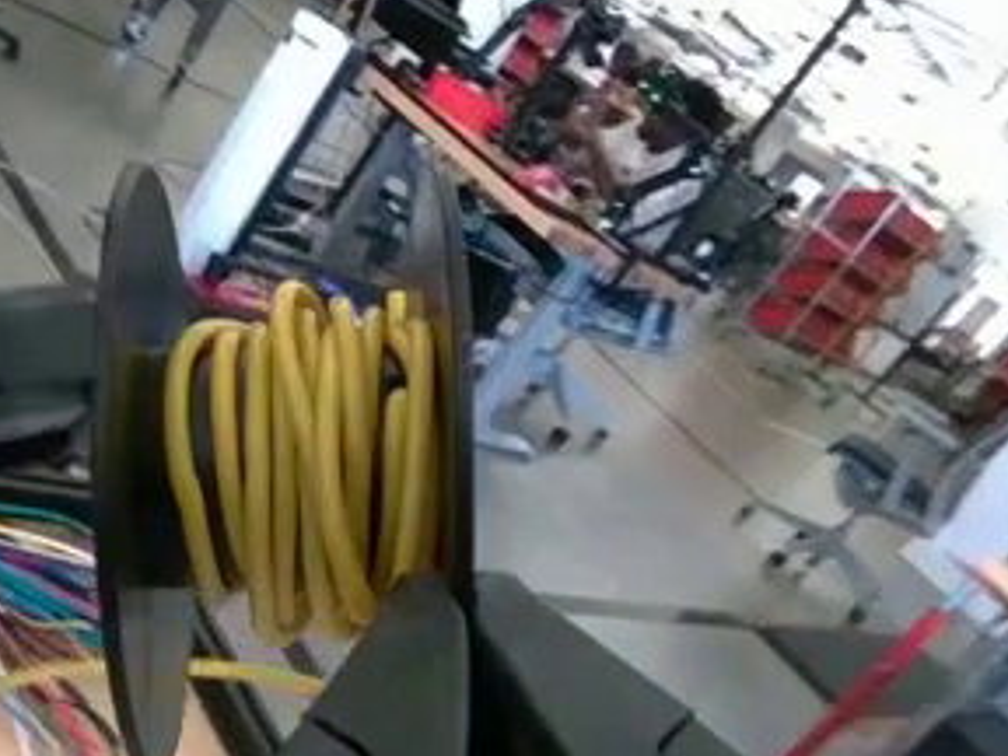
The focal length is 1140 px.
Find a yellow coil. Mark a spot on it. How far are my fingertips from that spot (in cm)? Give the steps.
Where the fingertips would meet: pixel (455, 623), depth ~ 10.9 cm
Yellow coil: pixel (323, 439), depth ~ 12.0 cm
Forward = object depth - fingertip depth = 12.0 - 10.9 = 1.1 cm
Right of the fingertips ~ -1.3 cm
Down from the fingertips ~ -1.8 cm
Distance = sqrt(forward**2 + right**2 + down**2) = sqrt(1.1**2 + (-1.3)**2 + (-1.8)**2) = 2.5 cm
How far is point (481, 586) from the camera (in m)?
0.098
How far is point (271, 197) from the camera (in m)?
2.509
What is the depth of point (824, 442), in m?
4.792
